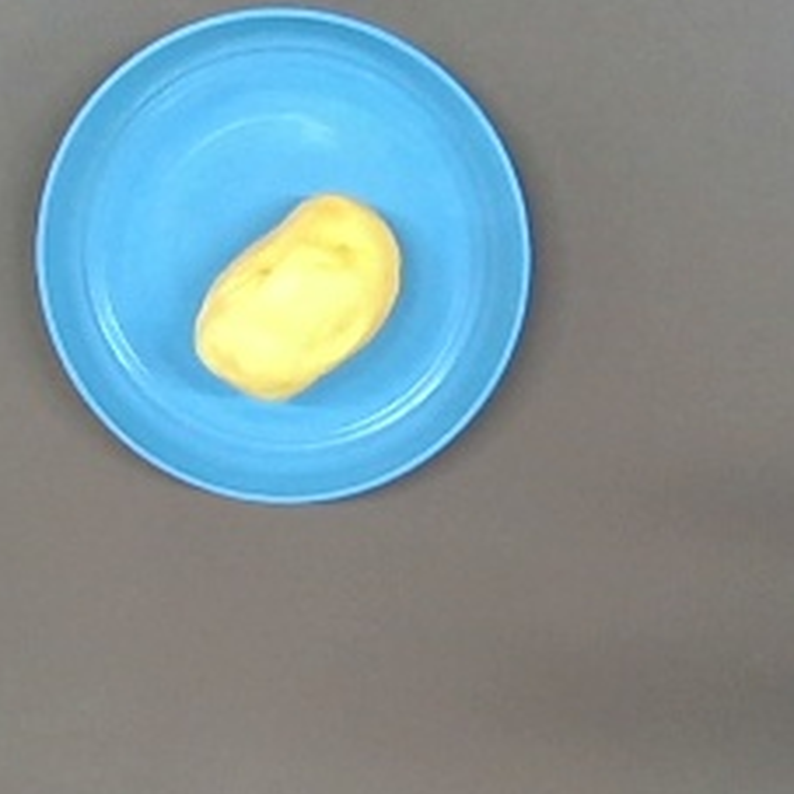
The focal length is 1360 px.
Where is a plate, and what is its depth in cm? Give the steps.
Pixel: (131, 239)
Edges: (105, 79), (459, 433)
Apparent span = √((459 − 105)² + (433 − 79)²) = 501 px
Actual span ≈ 19.9 cm
Distance = focal length × actual span ÷ apparent span = 1360 × 19.9 ÷ 501 = 54.0 cm
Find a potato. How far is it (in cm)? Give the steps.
Pixel: (302, 299)
Edges: (226, 377), (384, 218)
Apparent span = √((384 − 226)² + (377 − 218)²) = 224 px
Actual span ≈ 8.8 cm
Distance = focal length × actual span ÷ apparent span = 1360 × 8.8 ÷ 224 = 53.4 cm
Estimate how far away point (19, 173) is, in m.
0.559
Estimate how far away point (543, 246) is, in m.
0.565
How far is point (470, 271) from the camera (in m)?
0.561
